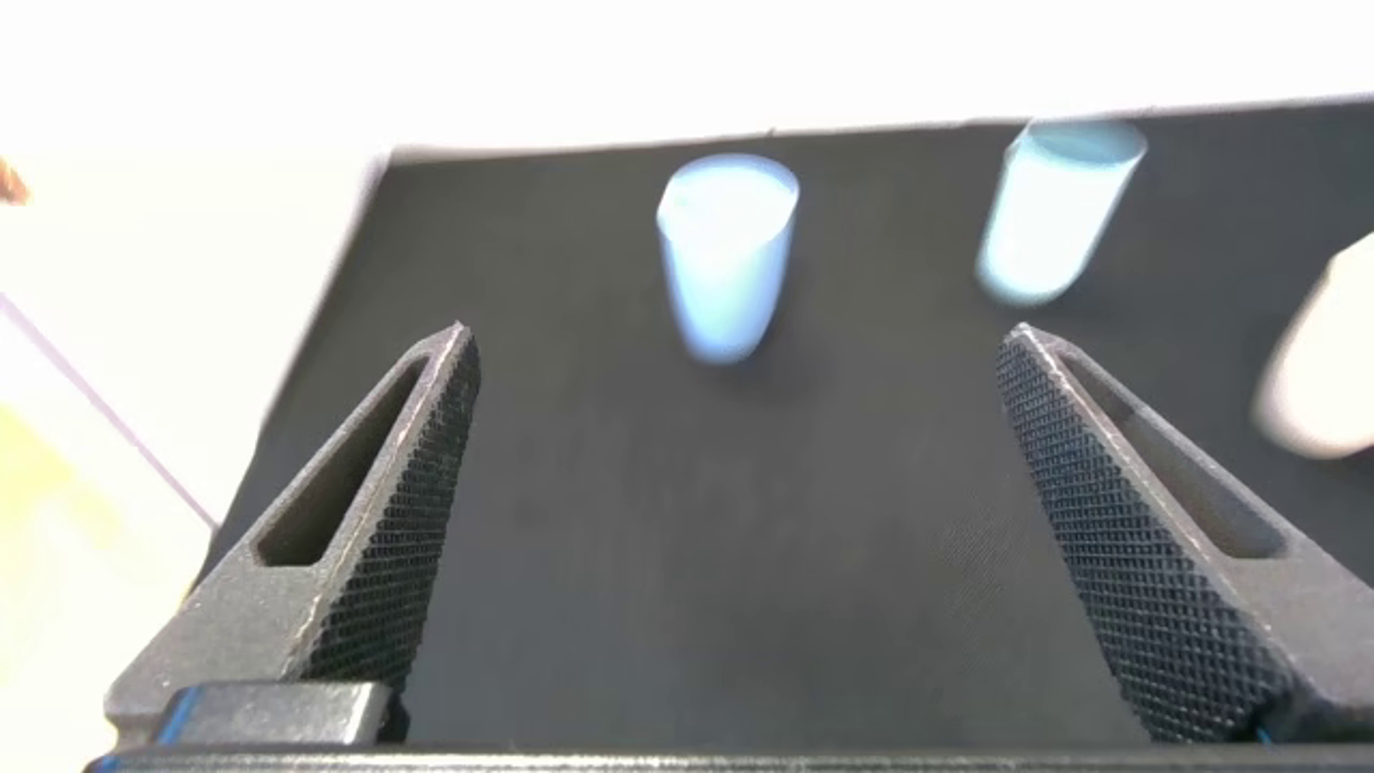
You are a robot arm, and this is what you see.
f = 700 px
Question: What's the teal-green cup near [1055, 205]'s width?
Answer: About 74 millimeters.

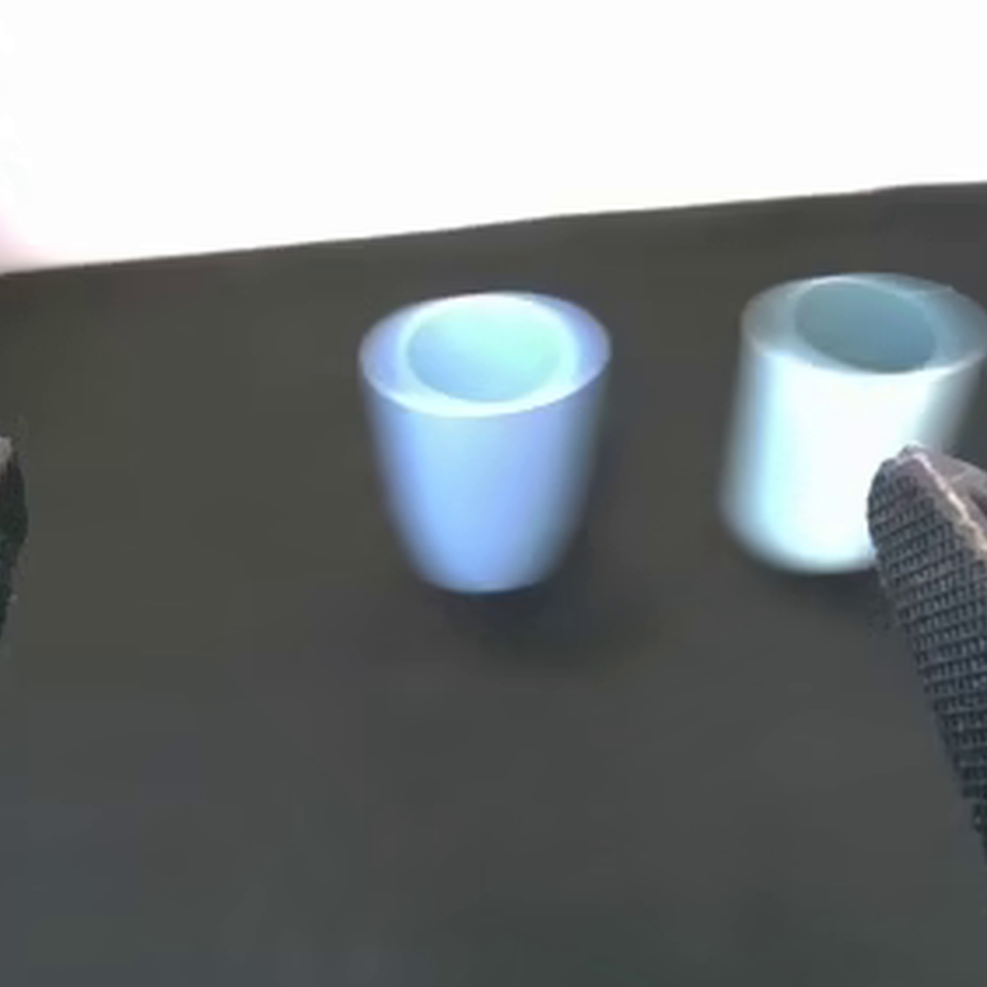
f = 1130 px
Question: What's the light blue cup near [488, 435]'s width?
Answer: About 81 millimeters.

